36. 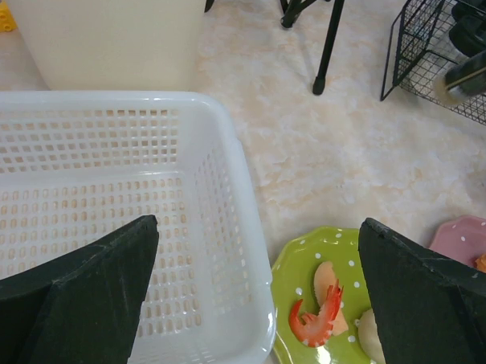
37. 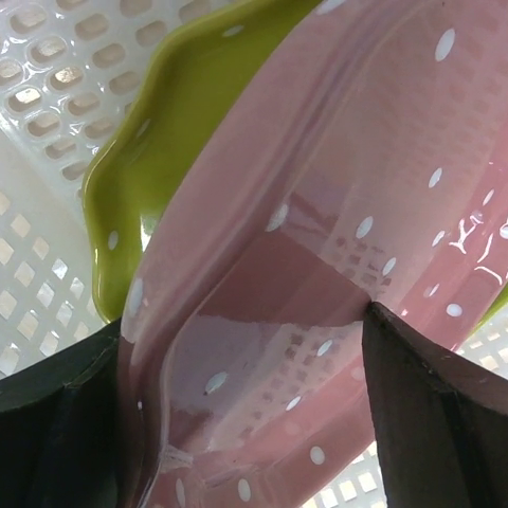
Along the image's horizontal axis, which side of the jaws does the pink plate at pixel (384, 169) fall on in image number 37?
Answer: Right
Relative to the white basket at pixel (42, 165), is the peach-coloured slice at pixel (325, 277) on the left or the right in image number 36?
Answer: Right
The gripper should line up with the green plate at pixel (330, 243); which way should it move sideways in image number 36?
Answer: Right
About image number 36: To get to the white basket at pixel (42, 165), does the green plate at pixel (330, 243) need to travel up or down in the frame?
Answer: Up
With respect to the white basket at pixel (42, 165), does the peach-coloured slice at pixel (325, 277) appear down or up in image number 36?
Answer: Down
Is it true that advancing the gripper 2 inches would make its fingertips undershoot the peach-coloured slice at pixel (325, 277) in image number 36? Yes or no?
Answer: Yes
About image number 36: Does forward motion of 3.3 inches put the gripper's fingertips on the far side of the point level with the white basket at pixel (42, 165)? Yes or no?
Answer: No
